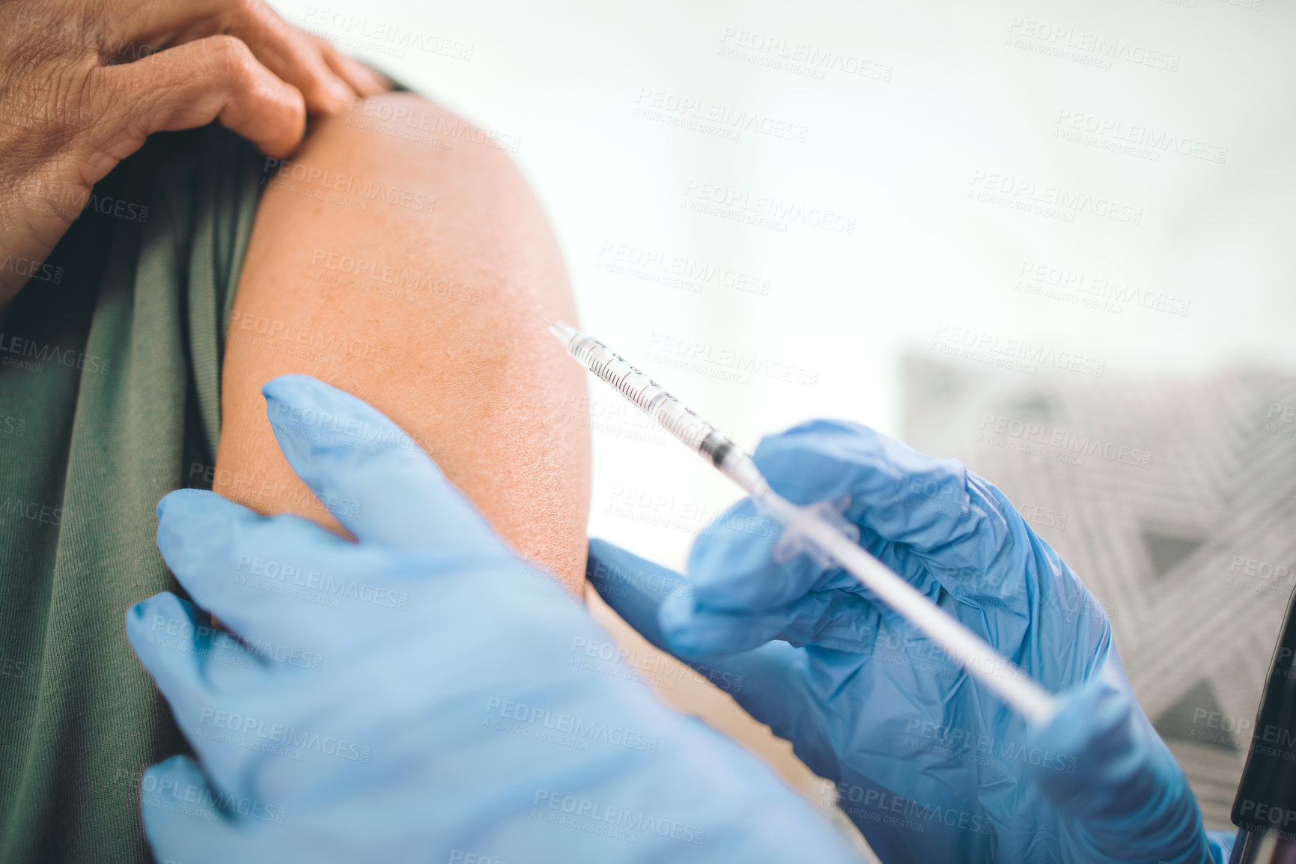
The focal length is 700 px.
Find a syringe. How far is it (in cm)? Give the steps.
Location: (810, 526)
Opposite edges: (542, 317), (1051, 716)
Span in pixels = √((1051 - 542)² + (716 - 317)²) = 647 px
Real span ≈ 14.0 cm
Depth = focal length · real span / span in pixels = 700 · 14.0 / 647 = 15.1 cm
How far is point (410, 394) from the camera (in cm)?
15.3
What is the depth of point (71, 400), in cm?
16.9
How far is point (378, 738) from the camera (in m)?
0.129
